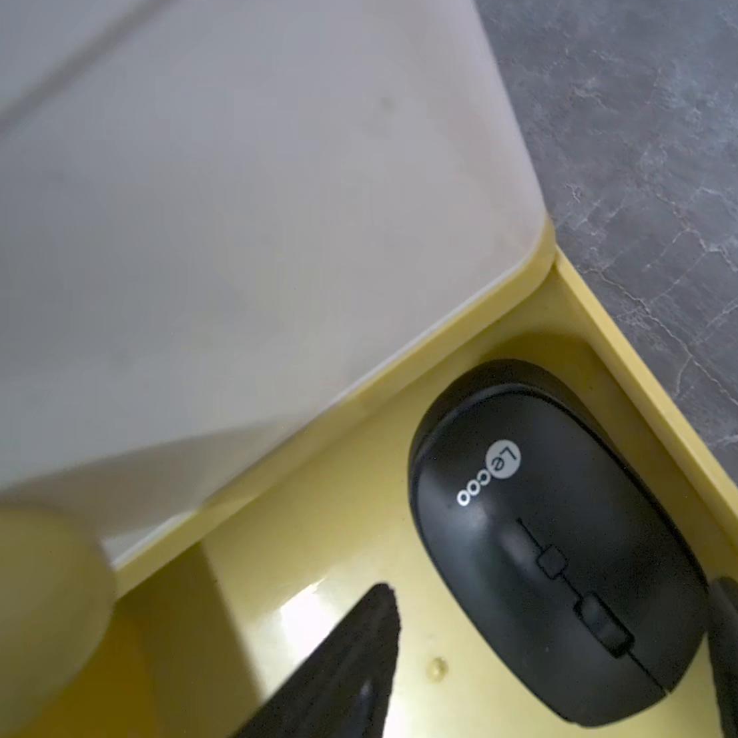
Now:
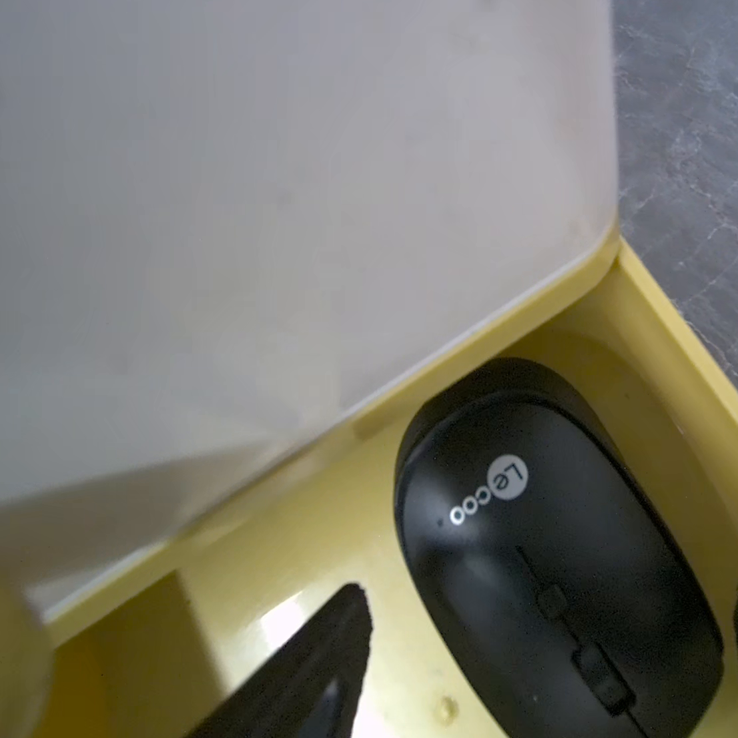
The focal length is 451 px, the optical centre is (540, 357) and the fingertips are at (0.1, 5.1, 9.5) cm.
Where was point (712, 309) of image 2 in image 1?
[676, 307]
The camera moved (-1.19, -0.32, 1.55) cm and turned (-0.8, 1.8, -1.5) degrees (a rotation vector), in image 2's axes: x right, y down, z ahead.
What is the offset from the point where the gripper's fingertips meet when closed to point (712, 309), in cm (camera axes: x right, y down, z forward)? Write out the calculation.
Match in image 1: (676, 307)
Lens distortion: small
Without the rotation = (676, 307) rotated by (0.8, -1.8, 1.5) degrees = (662, 304)
Disparity in x = 662 - 712 = -50 px
Pixels from centre = 662 - 540 = 122 px
Depth = (focal length · move right - pixels from centre · move ahead) / disparity = (451 · (-1.19) - 122 · 1.55) / (-50) = (-536.69 - 189.1) / (-50) = -725.79 / (-50) = 14.5 cm
Right of the camera = (x - centre x) · depth / focal length = (712 - 540) · 14.5 / 451 = 5.5 cm
Down from the camera = (y - centre y) · depth / focal length = (309 - 357) · 14.5 / 451 = -1.5 cm
From the fingertips = (right, down, depth) - fingertips = (5.5, -1.5, 14.5) - (0.1, 5.1, 9.5) = (5.4, -6.6, 5.0) cm
If I closed now, would that point be between the fingertips? no
